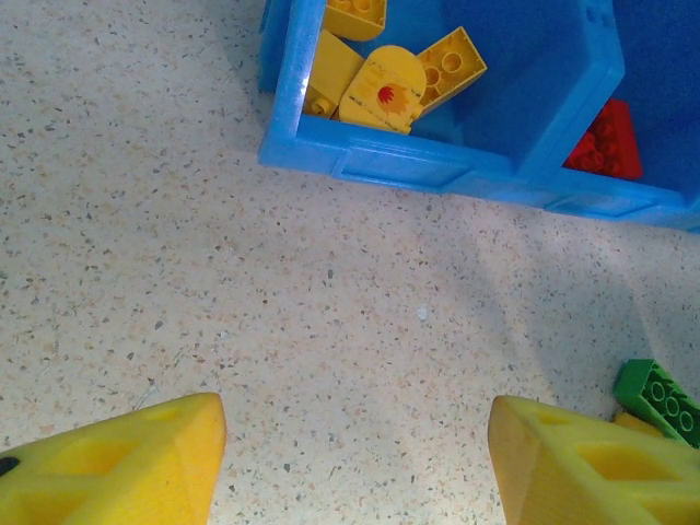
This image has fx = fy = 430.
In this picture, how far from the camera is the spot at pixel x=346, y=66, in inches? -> About 9.6 in.
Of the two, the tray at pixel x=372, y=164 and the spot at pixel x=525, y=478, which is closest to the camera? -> The spot at pixel x=525, y=478 is closer.
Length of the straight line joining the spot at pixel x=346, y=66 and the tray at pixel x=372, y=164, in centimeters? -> It's about 6.3 cm.
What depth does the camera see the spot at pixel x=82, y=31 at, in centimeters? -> Around 22.9 cm.
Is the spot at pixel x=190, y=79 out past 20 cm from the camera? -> yes
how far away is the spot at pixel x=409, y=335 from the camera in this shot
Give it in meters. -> 0.258 m.
